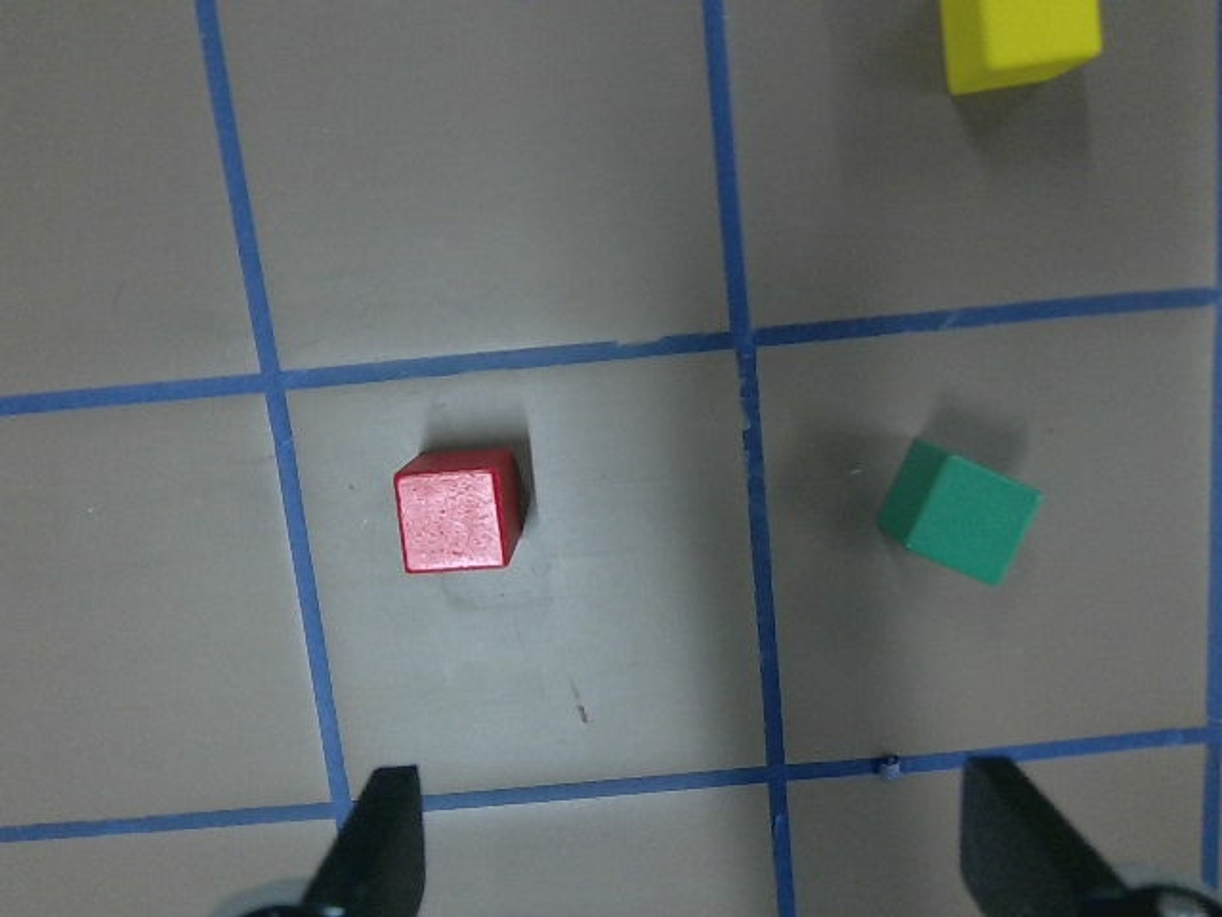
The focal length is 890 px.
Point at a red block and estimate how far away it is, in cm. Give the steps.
Location: (461, 497)
Opposite edges: (455, 452), (463, 569)
Size in the image = sqrt((463 - 455)**2 + (569 - 452)**2) = 117 px
Real size ~ 5.7 cm
Depth = focal length * real size / size in the image = 890 * 5.7 / 117 = 43.4 cm
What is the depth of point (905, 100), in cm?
42.4
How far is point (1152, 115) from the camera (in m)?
0.42
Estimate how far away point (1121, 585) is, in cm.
46.6
